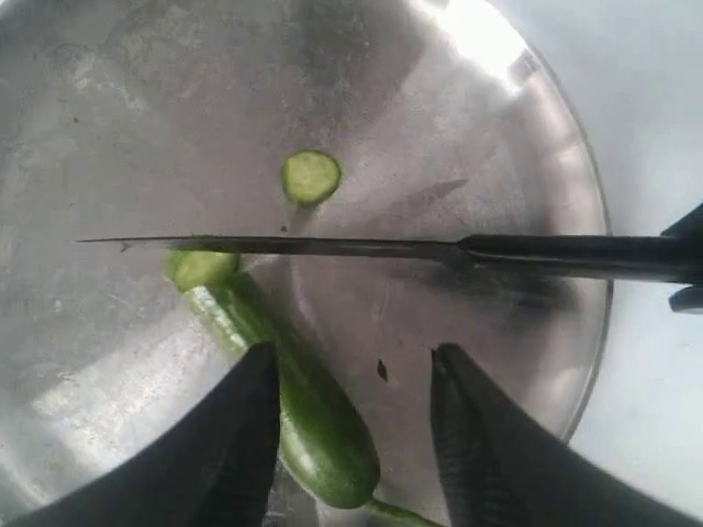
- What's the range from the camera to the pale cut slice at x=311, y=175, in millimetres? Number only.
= 210
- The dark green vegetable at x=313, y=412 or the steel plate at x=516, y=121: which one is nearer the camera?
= dark green vegetable
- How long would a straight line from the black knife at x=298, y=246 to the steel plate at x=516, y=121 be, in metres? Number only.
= 0.107
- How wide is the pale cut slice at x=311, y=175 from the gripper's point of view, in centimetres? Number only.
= 2.3
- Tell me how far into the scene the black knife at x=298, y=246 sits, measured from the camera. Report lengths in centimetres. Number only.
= 20.9
